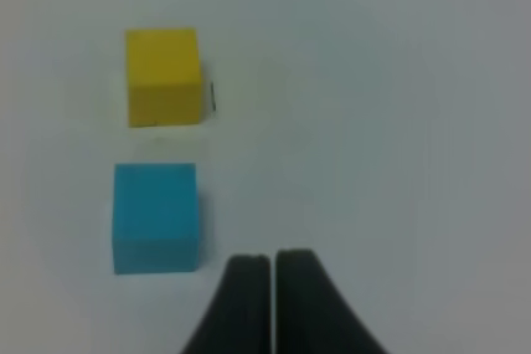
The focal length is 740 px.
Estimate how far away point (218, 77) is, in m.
0.439
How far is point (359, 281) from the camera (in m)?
0.365
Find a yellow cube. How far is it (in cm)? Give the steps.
Pixel: (165, 73)
Edge pixels: (162, 30), (166, 124)
Apparent span = √((166 - 162)² + (124 - 30)²) = 94 px
Actual span ≈ 5.1 cm
Depth = focal length × actual span / apparent span = 740 × 5.1 / 94 = 40.1 cm
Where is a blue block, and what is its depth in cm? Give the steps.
Pixel: (156, 204)
Edge pixels: (155, 164), (155, 272)
Apparent span = 272 - 164 = 108 px
Actual span ≈ 5.2 cm
Depth = focal length × actual span / apparent span = 740 × 5.2 / 108 = 35.6 cm
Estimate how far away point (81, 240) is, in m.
0.368
